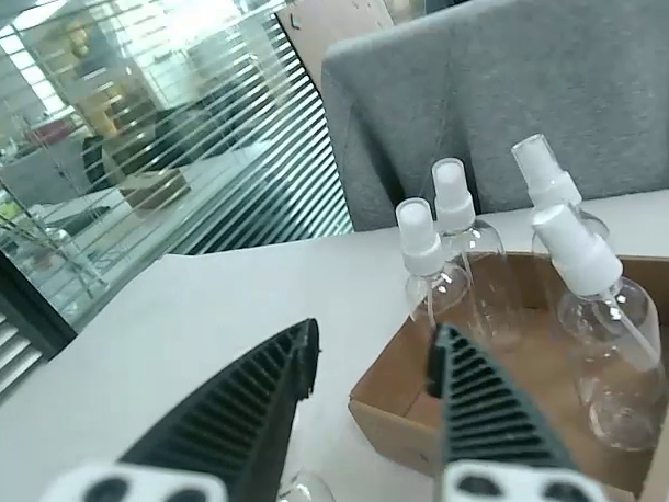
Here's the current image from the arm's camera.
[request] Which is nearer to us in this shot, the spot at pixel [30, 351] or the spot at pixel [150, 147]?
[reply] spot at pixel [30, 351]
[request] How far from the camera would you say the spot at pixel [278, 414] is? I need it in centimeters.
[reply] 10.1
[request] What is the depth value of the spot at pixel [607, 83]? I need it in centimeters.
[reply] 40.4
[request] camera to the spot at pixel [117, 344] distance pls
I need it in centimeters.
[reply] 65.6
